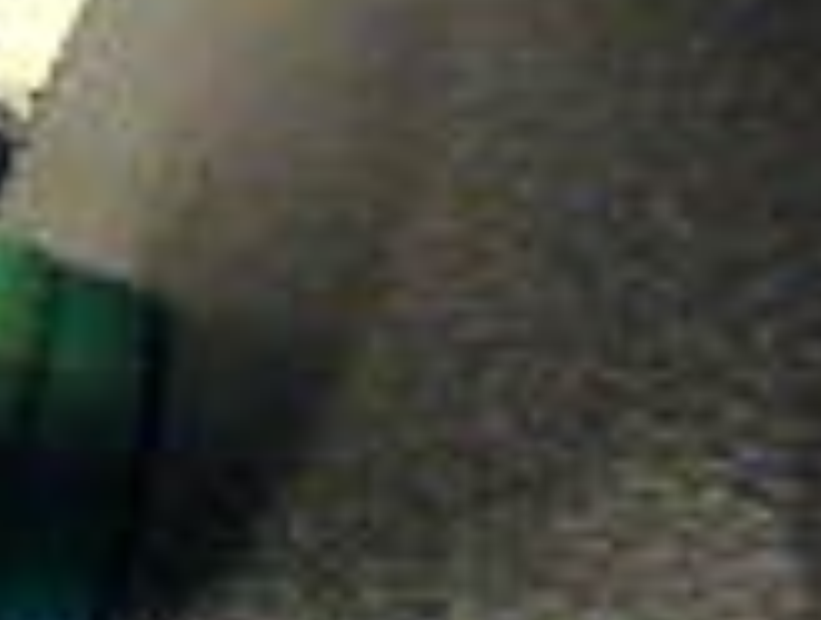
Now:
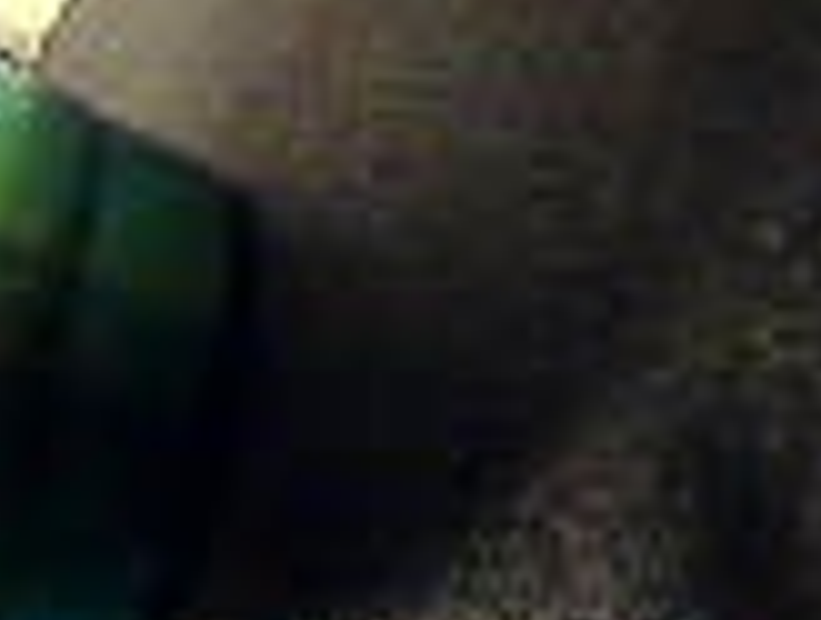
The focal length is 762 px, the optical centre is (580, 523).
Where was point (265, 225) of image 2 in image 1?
[180, 327]
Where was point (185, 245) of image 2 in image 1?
[118, 351]
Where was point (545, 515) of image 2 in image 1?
[292, 531]
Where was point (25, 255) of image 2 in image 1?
[11, 366]
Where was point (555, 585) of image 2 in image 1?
[294, 571]
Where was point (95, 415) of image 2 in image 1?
[58, 471]
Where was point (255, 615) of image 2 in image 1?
[163, 602]
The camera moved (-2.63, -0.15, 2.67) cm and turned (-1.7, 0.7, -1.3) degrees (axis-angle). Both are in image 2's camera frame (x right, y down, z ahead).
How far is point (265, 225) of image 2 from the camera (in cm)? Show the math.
In image 1: (180, 327)
Lens distortion: too large to triangulate
Depth by eye ≈ 7.5 cm
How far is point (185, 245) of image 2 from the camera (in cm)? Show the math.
In image 1: (118, 351)
Lens distortion: too large to triangulate
Depth by eye ≈ 6.3 cm
